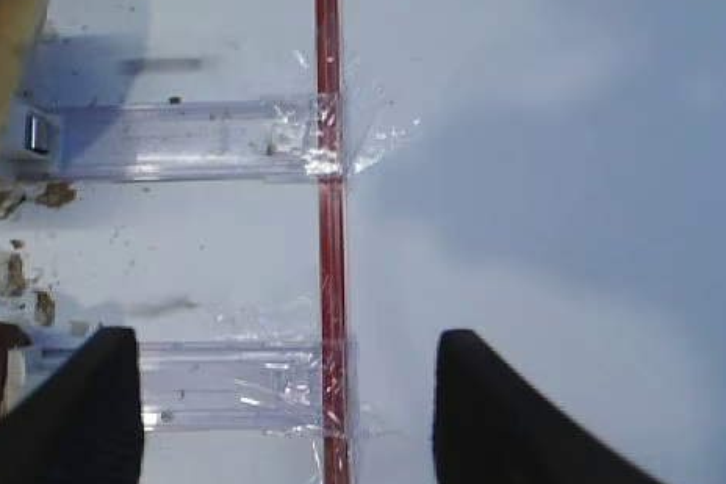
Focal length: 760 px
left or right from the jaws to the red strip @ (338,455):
right
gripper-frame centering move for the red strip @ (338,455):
0.9 inches right, then 5.9 inches down
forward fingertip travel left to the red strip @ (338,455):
6.1 inches
